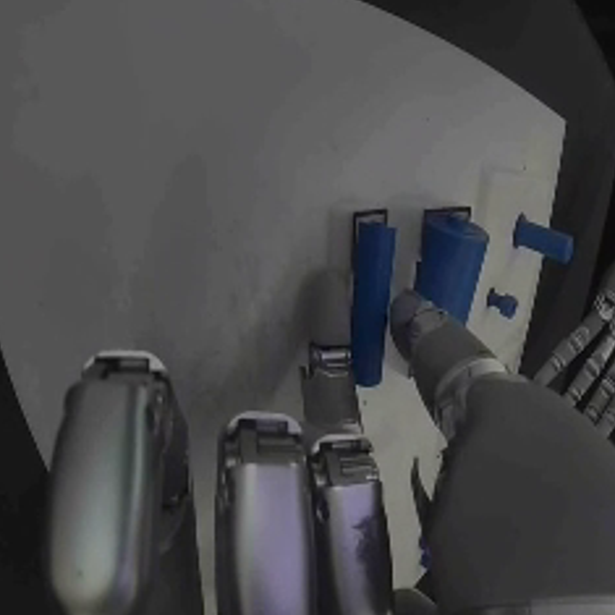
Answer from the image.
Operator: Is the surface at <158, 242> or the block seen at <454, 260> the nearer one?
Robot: the surface at <158, 242>
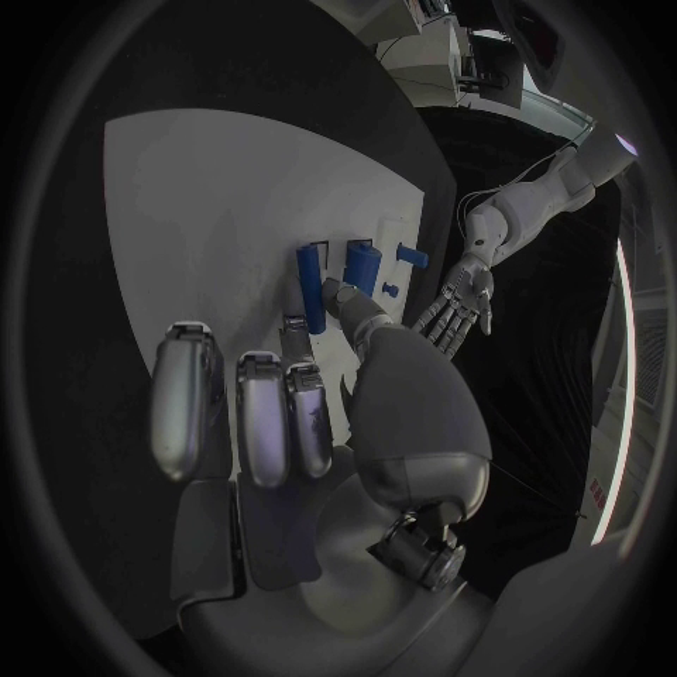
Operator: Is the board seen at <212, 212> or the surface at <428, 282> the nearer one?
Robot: the board seen at <212, 212>
